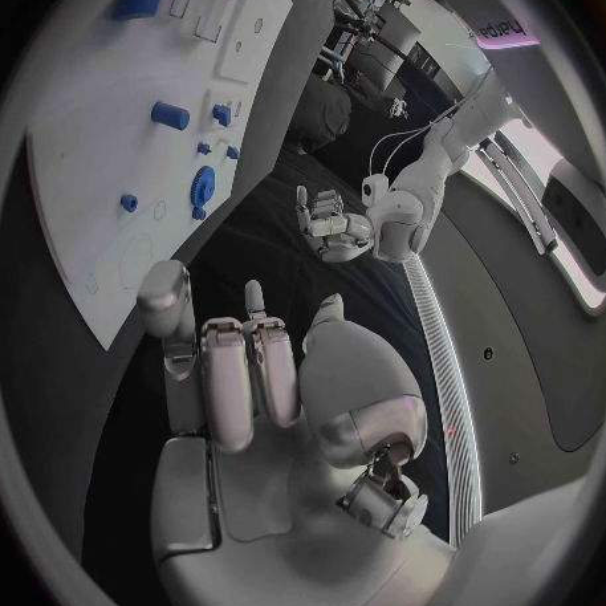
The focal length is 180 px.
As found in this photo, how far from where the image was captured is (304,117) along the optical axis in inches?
39.85

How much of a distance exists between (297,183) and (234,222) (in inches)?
36.52

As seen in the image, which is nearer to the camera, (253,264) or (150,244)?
(150,244)

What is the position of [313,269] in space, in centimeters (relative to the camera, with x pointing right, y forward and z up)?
(6.5, 109.6, 16.4)

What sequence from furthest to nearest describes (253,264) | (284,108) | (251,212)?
(251,212) > (253,264) > (284,108)

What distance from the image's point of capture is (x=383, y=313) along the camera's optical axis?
50.39 inches

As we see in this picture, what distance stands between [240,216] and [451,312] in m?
1.813

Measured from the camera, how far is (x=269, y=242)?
3.318 ft

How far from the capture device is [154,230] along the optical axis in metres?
0.181

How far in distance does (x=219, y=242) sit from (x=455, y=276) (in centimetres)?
195.4

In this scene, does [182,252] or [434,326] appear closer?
[182,252]

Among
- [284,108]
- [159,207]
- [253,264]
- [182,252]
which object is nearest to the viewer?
[159,207]

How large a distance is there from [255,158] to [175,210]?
14.12 inches

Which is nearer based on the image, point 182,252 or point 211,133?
point 211,133

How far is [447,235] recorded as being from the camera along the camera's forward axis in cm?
153.9

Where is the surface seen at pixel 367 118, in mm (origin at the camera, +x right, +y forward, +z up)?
(927, 1937, 2108)

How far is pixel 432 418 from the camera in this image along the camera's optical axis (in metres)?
0.978

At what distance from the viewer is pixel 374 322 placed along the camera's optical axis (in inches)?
45.88

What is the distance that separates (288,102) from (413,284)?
1.945 m

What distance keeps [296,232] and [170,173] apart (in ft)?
3.487

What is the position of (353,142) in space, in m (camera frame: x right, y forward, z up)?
(0.765, 2.243, 1.954)

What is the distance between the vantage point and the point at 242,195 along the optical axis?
51.6 cm

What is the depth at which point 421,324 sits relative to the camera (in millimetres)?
1569
